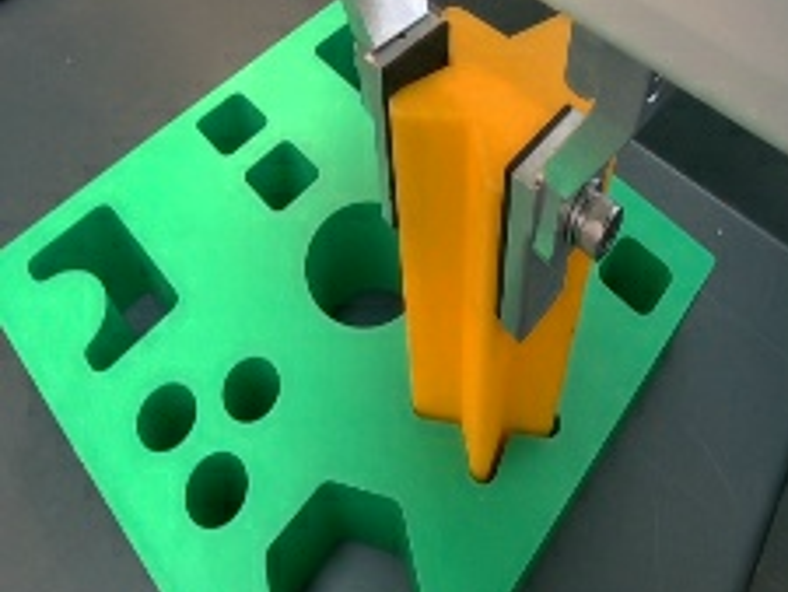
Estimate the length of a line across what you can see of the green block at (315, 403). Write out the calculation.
Real size ~ 24.2 cm
Edge pixels: (37, 229), (542, 546)
Apparent size = sqrt((542 - 37)**2 + (546 - 229)**2) = 596 px
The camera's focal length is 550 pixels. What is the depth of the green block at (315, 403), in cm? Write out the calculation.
Depth = focal length * real size / apparent size = 550 * 24.2 / 596 = 22.3 cm
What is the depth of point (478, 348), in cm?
15.8
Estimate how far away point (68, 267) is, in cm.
25.4
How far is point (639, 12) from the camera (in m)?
0.08
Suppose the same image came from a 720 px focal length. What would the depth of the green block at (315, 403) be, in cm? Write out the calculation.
Depth = focal length * real size / apparent size = 720 * 24.2 / 596 = 29.2 cm
